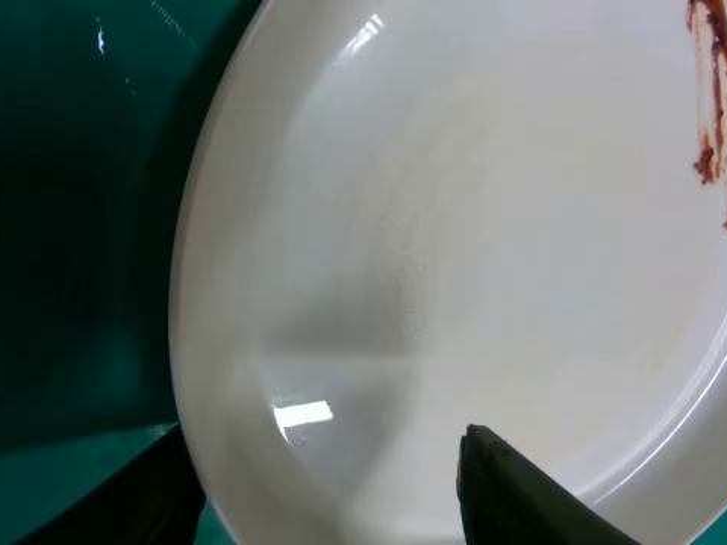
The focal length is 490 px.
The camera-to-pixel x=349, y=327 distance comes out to 108 millimetres.
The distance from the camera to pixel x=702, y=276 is 156 millimetres.
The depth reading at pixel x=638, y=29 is 118 millimetres.
